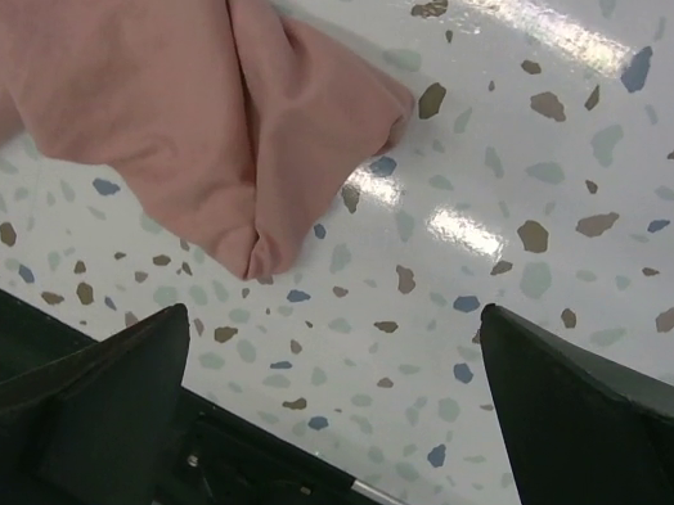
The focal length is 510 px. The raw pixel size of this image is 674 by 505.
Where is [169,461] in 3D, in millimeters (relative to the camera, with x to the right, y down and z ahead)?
(-134, 167, 400)

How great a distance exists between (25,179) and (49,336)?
0.12 metres

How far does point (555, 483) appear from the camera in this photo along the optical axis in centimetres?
10.0

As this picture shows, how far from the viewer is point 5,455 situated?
0.07 meters

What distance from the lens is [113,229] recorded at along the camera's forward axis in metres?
0.35

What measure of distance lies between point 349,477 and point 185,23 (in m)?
0.33

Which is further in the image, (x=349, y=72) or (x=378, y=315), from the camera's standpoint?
(x=378, y=315)

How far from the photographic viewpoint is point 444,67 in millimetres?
270

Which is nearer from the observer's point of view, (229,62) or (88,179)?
(229,62)

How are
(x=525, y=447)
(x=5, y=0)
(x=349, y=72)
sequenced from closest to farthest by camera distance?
1. (x=525, y=447)
2. (x=349, y=72)
3. (x=5, y=0)

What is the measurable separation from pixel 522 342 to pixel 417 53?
19.9 centimetres

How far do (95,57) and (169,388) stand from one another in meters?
0.23

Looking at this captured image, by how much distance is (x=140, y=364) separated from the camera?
11.2cm

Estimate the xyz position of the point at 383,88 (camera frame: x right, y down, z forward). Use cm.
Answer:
(2.3, -8.2, 25.1)

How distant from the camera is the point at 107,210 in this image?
0.34 meters

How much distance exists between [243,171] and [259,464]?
9.01 inches

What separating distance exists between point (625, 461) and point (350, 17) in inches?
9.98

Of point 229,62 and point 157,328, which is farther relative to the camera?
point 229,62

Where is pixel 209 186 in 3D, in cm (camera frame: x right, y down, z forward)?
(-7.5, -3.9, 29.8)

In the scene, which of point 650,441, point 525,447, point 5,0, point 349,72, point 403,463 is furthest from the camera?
point 403,463

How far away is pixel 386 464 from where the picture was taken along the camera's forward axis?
0.38 metres

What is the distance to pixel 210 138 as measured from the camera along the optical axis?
28.6 cm

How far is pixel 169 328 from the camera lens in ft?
0.43
